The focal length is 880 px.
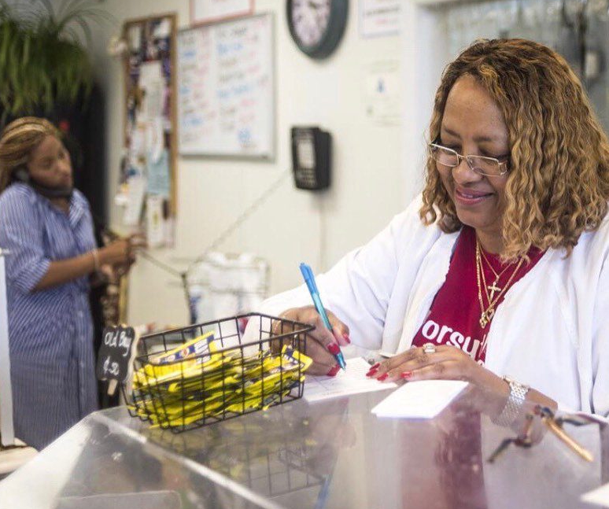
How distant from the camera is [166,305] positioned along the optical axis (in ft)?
15.4

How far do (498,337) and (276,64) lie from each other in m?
2.58

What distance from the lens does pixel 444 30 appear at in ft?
10.5

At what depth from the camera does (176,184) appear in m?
4.56

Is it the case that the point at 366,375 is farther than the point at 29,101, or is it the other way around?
the point at 29,101

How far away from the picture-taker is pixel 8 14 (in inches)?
183

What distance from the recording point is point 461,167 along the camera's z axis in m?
1.54

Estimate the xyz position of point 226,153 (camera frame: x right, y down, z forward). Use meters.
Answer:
(-0.37, -0.48, 4.18)

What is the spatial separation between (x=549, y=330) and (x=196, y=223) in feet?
10.3

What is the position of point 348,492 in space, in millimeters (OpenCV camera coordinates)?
(47, 253, 940)

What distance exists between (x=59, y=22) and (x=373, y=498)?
178 inches

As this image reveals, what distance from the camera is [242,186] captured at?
415cm

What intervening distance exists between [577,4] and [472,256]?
1.41 meters

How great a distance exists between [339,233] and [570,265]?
6.95 ft

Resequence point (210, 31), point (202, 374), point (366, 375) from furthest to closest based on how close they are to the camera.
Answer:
point (210, 31)
point (366, 375)
point (202, 374)

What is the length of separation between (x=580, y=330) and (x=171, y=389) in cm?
73

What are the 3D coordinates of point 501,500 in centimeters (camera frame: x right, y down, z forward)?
(20, 25, 88)

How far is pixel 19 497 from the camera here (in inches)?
41.0

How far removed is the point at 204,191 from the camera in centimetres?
439

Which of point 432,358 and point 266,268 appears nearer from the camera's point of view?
point 432,358

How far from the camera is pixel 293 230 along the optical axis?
384cm

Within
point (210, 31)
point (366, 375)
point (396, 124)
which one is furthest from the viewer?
point (210, 31)

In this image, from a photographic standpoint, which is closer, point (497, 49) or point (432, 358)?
point (432, 358)
